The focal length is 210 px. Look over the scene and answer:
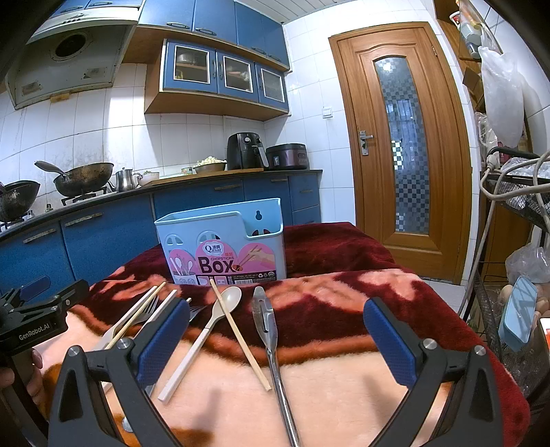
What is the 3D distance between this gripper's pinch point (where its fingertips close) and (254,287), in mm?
152

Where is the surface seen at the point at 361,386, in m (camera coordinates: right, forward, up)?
(0.059, 0.109, -0.101)

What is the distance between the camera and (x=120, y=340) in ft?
0.199

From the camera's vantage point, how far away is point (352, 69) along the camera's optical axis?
1.109m

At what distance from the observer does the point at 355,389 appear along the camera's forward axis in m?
0.108

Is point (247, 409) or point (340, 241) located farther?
point (340, 241)

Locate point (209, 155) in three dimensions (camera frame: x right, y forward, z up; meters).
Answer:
(-0.475, 1.388, 0.601)

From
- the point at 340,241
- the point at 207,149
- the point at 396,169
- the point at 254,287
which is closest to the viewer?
the point at 254,287

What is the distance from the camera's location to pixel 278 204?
0.984 ft

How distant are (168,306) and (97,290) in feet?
1.130

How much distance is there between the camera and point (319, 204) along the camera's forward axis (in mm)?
1620

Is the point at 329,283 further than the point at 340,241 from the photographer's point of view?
No

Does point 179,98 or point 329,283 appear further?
point 179,98

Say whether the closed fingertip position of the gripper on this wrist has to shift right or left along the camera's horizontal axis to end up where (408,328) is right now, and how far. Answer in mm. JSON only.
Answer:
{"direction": "right", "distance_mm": 58}

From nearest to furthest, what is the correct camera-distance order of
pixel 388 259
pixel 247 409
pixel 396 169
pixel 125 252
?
pixel 247 409 < pixel 388 259 < pixel 125 252 < pixel 396 169

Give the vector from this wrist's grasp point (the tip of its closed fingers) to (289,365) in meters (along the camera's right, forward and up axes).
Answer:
(0.010, 0.012, -0.061)

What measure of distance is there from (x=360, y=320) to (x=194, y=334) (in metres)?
0.164

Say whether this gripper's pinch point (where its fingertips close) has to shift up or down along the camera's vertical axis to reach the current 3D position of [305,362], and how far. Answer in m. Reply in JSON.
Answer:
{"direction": "down", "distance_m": 0.059}

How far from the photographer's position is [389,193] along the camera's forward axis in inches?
50.00

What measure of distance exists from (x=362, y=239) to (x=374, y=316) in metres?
0.316

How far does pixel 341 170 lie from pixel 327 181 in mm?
150

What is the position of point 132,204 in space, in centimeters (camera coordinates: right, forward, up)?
(-51.7, 62.6, 12.4)

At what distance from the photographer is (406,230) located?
4.131 ft

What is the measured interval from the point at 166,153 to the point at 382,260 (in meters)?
1.331

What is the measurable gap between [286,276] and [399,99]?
1459mm

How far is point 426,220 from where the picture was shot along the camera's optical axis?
3.761 ft

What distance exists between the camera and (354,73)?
1.110 m
